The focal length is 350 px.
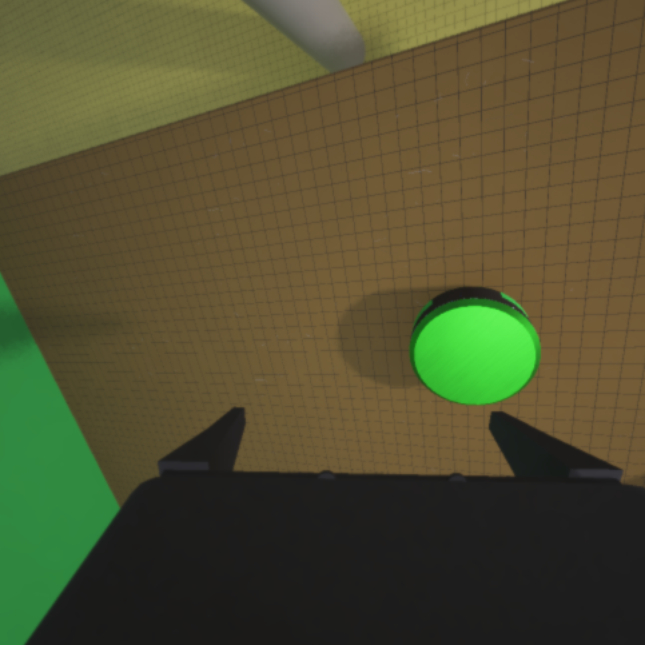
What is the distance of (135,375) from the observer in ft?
1.36

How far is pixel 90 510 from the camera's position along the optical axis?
0.51m

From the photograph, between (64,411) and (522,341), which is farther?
(64,411)

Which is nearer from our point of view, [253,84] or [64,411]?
[64,411]

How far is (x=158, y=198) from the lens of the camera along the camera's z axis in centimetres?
31.0

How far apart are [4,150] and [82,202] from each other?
1238mm

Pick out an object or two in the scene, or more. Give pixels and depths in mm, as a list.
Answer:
- can (474,346): 241 mm

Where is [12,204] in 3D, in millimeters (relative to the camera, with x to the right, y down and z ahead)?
(-330, -125, 366)

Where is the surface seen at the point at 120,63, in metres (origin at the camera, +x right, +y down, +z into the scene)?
(-0.534, -0.684, 0.914)

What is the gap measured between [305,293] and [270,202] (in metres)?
0.08

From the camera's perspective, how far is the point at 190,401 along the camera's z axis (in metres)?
0.40

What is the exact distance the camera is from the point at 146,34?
0.87m

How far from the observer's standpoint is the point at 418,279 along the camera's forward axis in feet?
0.89

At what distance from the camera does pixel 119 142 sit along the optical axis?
11.79 inches

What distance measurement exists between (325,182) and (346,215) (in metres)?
0.03

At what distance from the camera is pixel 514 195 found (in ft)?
0.75

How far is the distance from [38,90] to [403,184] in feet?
4.34
